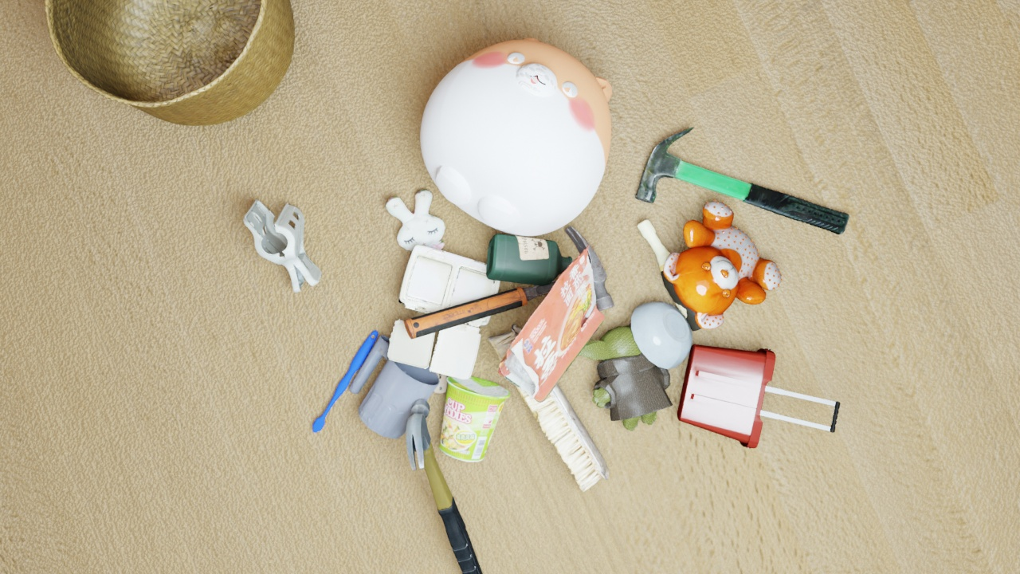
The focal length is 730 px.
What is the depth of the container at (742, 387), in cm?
106.8
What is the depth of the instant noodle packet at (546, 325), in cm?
95.4
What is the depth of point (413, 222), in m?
1.110
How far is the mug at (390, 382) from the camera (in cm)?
109.9
